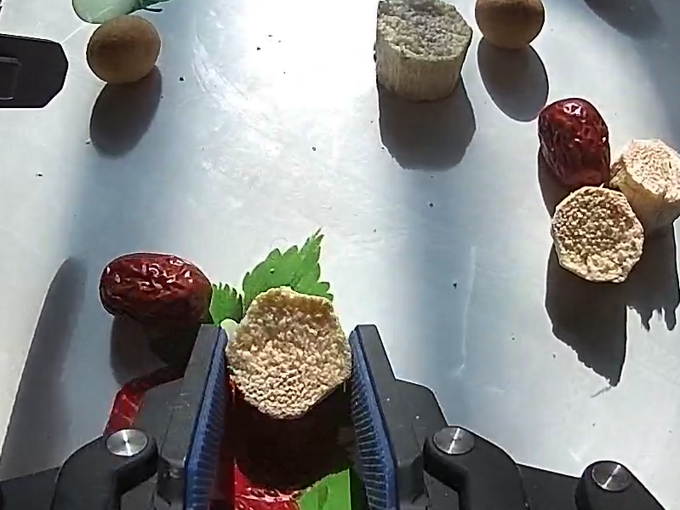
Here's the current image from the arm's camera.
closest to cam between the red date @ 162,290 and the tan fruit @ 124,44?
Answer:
the red date
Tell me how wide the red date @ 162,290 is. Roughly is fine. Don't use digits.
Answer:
two centimetres
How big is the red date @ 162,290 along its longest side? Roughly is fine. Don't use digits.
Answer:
three centimetres
